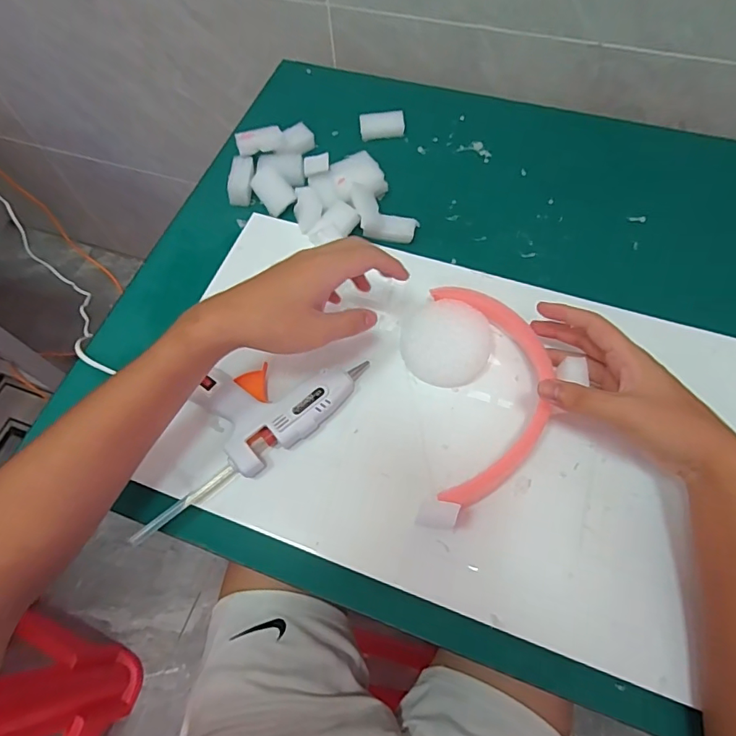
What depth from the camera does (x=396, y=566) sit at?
0.373m

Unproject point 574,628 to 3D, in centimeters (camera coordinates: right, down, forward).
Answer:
(14.7, 18.5, 34.7)

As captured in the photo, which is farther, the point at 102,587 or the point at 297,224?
the point at 102,587

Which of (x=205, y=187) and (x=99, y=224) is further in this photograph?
(x=99, y=224)

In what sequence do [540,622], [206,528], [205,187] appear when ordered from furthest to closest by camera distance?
[205,187]
[206,528]
[540,622]

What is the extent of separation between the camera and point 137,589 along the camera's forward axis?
1.098m

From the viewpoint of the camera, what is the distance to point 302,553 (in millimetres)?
380

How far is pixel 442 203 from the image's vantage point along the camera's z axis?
1.792 ft

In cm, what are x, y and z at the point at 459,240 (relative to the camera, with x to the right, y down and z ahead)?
(9.8, -13.5, 52.0)

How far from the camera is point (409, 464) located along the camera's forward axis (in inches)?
15.83

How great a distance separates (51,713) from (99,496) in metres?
0.847

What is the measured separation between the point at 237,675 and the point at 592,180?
64.6 centimetres

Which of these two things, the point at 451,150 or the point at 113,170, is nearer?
the point at 451,150

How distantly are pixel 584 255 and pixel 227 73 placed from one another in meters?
0.656

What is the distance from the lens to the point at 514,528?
0.376 m

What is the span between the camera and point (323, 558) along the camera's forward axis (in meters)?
0.379

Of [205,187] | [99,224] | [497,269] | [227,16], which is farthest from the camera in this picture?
[99,224]

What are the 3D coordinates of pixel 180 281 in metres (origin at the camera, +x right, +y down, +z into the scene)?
(-0.196, -0.091, 0.511)

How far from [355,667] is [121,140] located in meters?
1.119

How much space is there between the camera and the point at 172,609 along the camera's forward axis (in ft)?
3.535

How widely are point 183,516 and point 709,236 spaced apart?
570 mm

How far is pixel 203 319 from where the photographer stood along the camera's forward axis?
0.319m

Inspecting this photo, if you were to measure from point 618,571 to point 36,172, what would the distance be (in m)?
1.620
